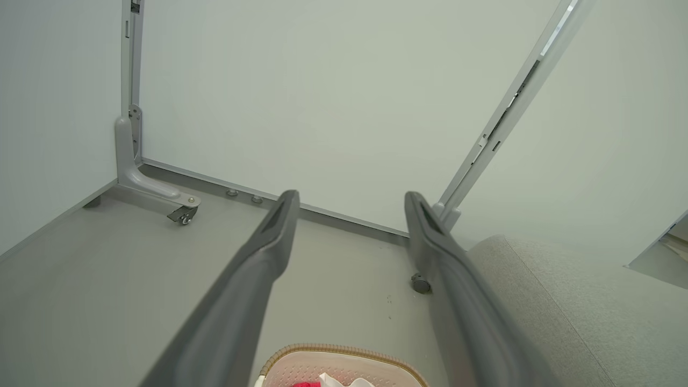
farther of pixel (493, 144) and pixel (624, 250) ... Pixel (624, 250)
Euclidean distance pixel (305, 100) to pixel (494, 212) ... 29.3 inches
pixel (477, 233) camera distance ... 38.0 inches
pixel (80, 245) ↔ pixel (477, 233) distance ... 45.7 inches
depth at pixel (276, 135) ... 29.9 inches
